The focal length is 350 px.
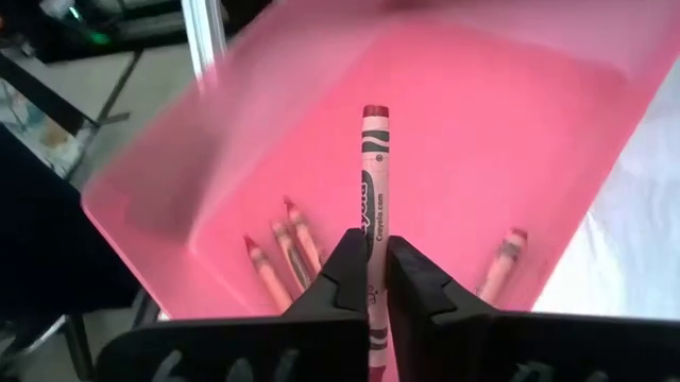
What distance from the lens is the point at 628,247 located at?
166 millimetres

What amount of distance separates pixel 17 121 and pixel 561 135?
1.94 metres

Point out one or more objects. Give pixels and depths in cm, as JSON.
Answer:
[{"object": "pink crayon", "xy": [374, 192], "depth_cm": 10.1}]

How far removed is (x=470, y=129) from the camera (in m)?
0.20

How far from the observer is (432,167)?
200mm

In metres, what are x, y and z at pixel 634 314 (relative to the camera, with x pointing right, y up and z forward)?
(0.132, -0.055, 0.155)

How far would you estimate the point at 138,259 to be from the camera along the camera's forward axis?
16.1 cm

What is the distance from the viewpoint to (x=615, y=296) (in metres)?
0.16

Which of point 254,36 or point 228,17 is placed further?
point 228,17

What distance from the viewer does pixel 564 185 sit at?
17.7 centimetres

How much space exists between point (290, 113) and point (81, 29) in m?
0.28

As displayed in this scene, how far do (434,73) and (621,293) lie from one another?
0.16 meters

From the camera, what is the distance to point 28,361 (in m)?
1.21

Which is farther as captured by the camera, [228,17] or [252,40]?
[228,17]

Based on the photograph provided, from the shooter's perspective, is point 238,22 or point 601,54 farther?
point 238,22

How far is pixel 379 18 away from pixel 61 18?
32.1 centimetres

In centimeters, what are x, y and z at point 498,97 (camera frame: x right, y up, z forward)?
(9.5, 5.8, 21.0)

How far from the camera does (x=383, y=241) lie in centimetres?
9.8
